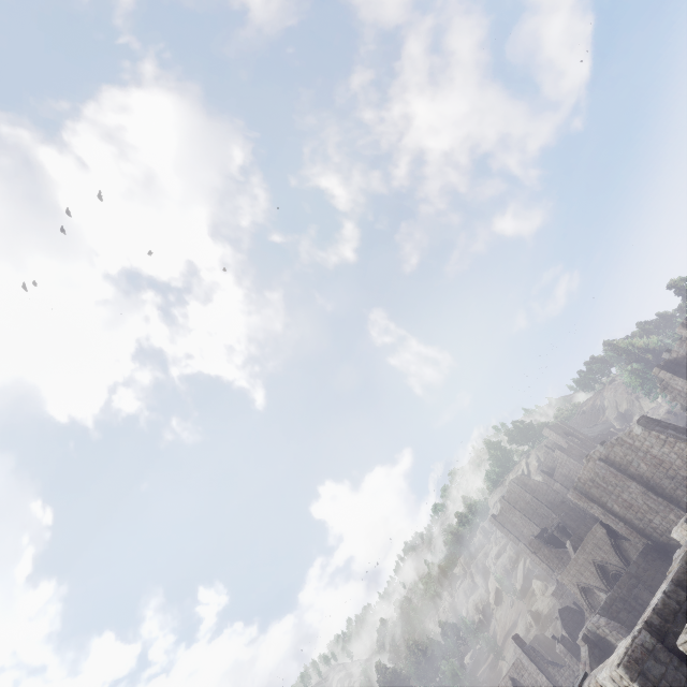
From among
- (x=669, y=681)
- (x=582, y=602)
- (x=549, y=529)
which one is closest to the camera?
(x=669, y=681)

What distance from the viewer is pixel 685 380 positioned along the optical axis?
28875mm

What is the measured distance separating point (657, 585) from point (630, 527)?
4244mm

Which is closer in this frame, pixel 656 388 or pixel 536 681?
pixel 536 681

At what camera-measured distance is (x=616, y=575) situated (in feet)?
115

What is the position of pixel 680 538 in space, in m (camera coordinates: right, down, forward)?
(15.61, 9.04, 15.93)

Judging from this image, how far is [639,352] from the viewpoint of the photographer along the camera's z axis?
59.8 meters

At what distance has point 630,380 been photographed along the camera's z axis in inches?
2319

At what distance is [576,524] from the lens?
47188mm

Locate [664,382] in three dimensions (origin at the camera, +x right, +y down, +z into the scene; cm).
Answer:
(2913, 355, 3112)

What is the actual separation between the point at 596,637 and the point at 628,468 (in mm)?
12063

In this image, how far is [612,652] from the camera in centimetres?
2269

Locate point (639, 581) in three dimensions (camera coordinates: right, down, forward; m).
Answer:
(22.33, 17.95, 25.94)

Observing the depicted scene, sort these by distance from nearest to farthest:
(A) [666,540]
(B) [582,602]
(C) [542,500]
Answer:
(A) [666,540]
(B) [582,602]
(C) [542,500]

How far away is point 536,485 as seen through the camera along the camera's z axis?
2265 inches

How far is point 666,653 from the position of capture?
8469mm

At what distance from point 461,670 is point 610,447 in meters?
72.0

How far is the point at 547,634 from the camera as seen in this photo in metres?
65.3

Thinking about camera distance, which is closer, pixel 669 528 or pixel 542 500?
pixel 669 528

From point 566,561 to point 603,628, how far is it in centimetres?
2837

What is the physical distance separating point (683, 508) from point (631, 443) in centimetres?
522

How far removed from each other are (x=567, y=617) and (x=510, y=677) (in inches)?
434
